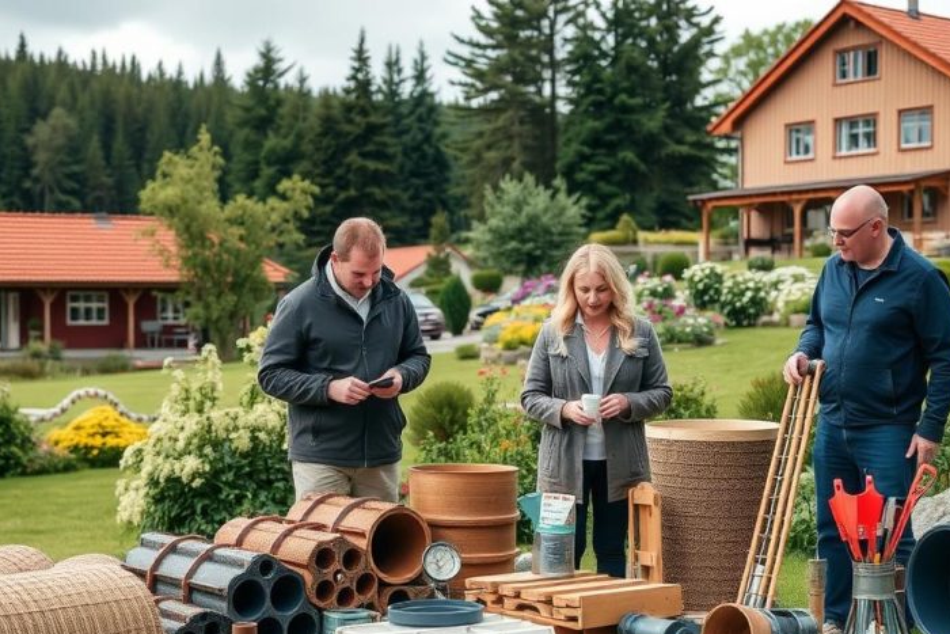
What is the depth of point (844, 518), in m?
5.74
